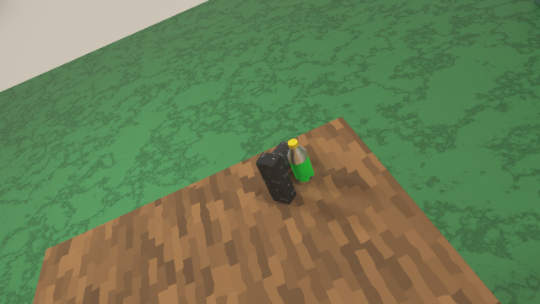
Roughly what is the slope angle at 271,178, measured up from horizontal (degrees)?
90 degrees.

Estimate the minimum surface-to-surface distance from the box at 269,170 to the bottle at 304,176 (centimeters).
4 centimeters.

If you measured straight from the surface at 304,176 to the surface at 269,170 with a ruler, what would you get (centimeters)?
14 centimeters.

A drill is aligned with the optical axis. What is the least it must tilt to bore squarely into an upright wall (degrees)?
39 degrees.

